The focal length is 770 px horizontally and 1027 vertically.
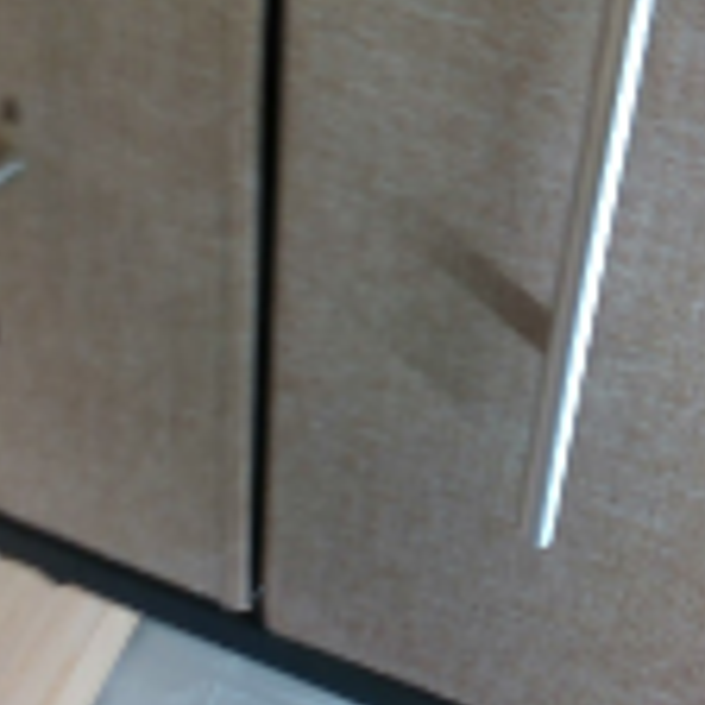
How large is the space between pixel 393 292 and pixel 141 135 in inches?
3.95

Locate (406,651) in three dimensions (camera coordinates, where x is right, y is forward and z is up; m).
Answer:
(0.022, 0.319, -0.092)

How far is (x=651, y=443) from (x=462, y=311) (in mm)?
71

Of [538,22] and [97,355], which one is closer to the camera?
[538,22]

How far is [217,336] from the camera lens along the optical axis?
0.299 metres

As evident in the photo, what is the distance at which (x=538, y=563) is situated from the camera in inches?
11.36

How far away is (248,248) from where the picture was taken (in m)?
0.285

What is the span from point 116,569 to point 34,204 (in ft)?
0.407

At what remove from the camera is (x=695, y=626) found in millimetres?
276

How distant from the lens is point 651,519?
27.0cm

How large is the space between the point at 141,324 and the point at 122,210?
0.111 ft

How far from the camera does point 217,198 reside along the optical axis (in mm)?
282

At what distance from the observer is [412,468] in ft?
0.962

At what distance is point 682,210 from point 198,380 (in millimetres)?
180

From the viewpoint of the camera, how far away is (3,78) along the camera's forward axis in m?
0.292

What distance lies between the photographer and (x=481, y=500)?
0.288m

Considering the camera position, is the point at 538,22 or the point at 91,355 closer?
the point at 538,22

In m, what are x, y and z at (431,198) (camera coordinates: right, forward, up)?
(0.026, 0.261, 0.039)

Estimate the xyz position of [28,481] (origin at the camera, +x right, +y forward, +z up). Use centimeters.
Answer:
(-14.2, 34.7, -4.3)
